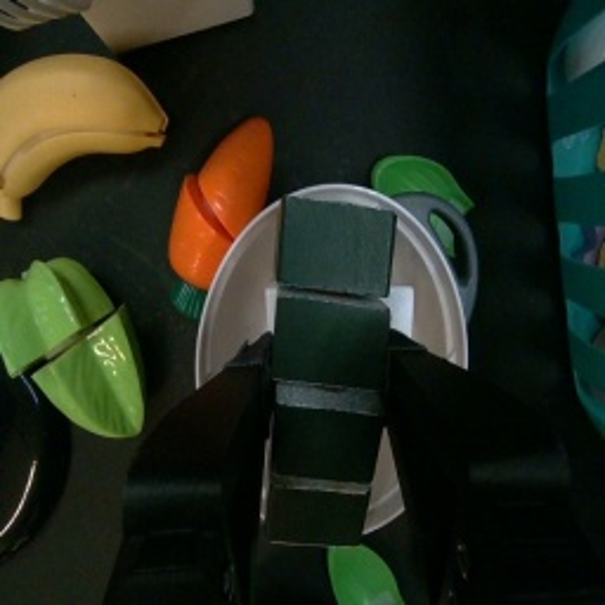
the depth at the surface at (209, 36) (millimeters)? approx. 239 mm
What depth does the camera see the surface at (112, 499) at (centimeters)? approx. 24.0 cm
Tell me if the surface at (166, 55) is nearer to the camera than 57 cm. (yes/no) yes
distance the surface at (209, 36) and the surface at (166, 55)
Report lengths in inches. approx. 1.1 in
